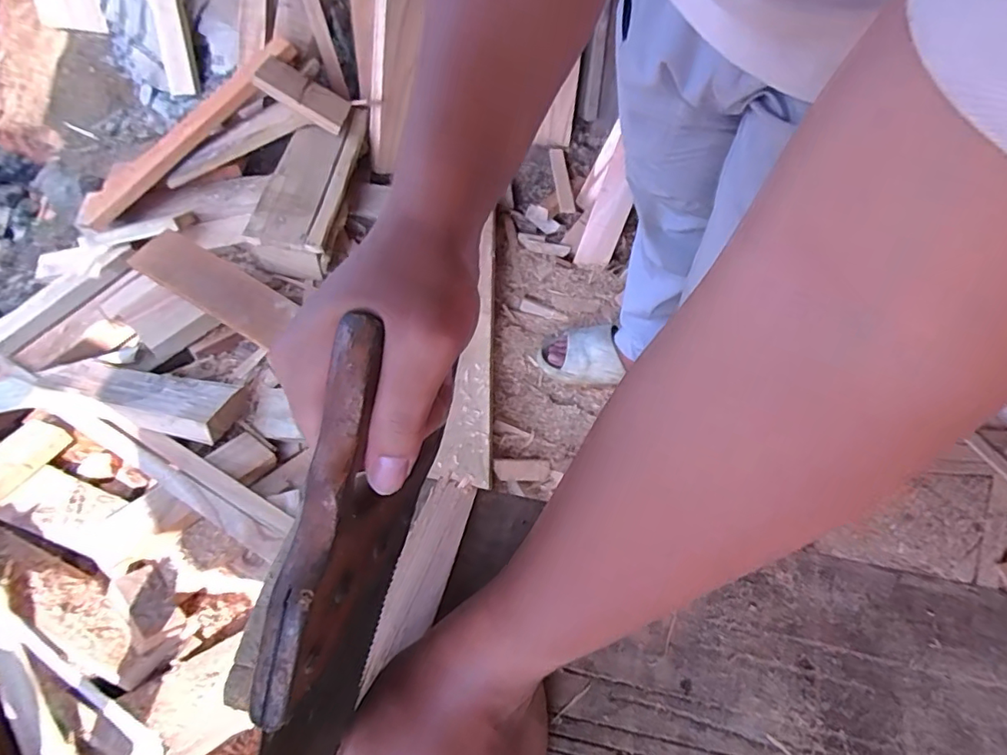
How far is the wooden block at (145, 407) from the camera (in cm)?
105.0
